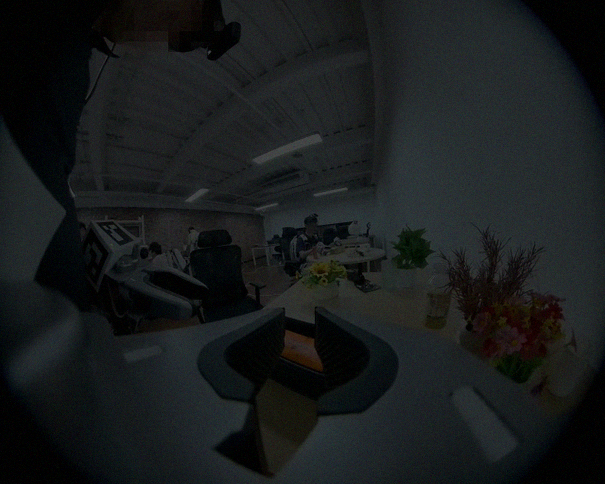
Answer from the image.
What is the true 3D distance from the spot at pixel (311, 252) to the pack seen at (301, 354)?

178 centimetres

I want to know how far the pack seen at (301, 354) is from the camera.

23 centimetres

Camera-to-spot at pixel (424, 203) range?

105 centimetres

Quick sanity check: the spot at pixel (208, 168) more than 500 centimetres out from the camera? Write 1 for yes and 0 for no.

0

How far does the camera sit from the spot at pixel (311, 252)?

201 centimetres

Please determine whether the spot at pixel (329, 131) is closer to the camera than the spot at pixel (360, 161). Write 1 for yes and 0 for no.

1

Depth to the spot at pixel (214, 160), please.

268 centimetres

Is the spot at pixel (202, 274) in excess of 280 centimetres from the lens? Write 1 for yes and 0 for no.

0

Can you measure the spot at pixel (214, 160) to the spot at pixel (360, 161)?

385 centimetres

